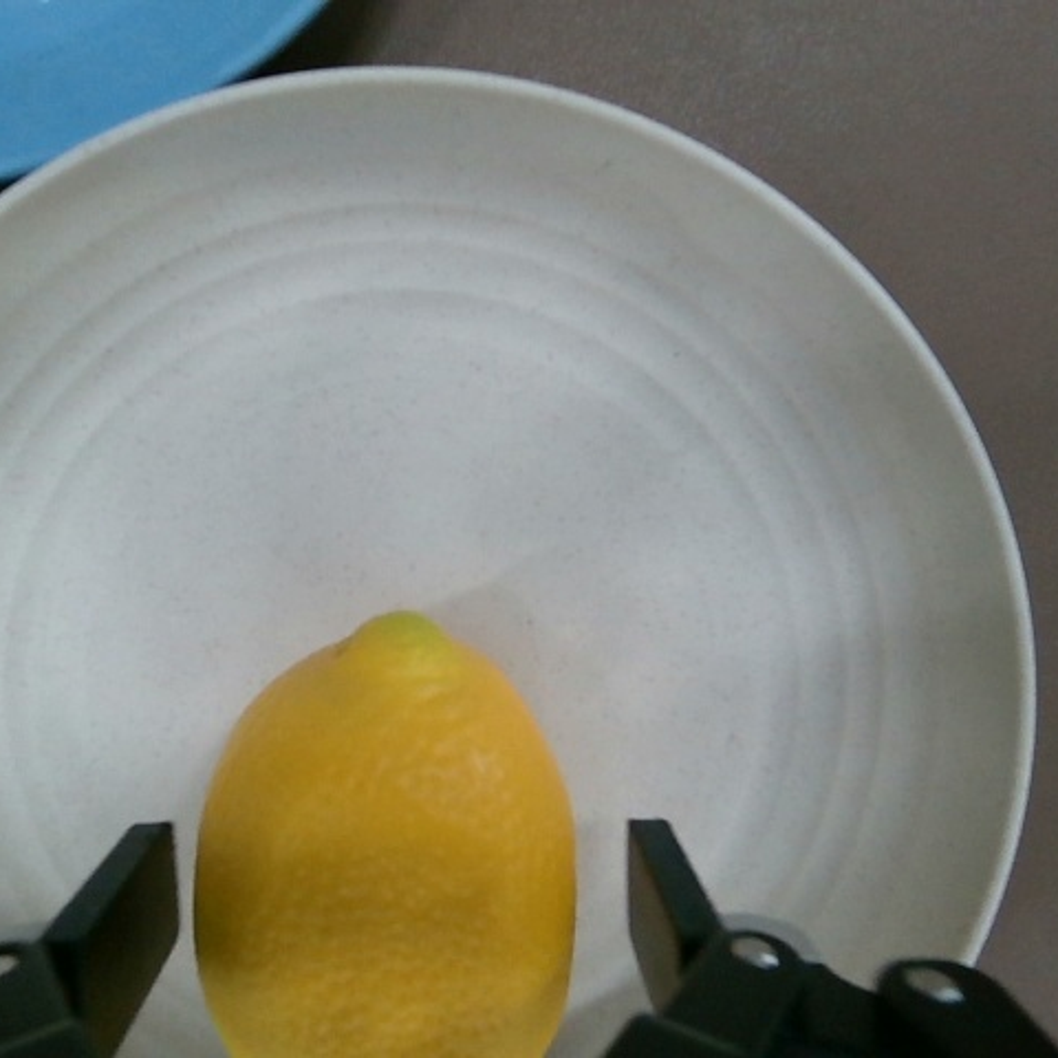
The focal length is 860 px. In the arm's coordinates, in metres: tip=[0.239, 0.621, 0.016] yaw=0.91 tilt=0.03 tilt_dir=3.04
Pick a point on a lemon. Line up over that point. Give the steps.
Lemon: at (389, 847)
Going straight down, the gripper lands at: (401, 842)
Error right in the image ≈ 0.001 m
Error up in the image ≈ 0.016 m
Image right, in the arm's axes = (cos(yaw), sin(yaw)) = (cos(0.91), sin(0.91)) = (0.614, 0.790)
Image up, in the arm's axes = (-sin(yaw), cos(yaw)) = (-0.790, 0.614)
Move = error right × image right + error up × image up = 0.001 × (0.614, 0.790) + 0.016 × (-0.790, 0.614) = (-0.012, 0.011) m
Goal = tip + move = (0.239, 0.621) + (-0.012, 0.011) = (0.227, 0.632) m
Length of the move = √((-0.012)² + 0.011²) = 0.016 m
Lined up before moving (within 0.02 m)? 0.016 < 0.02, so yes
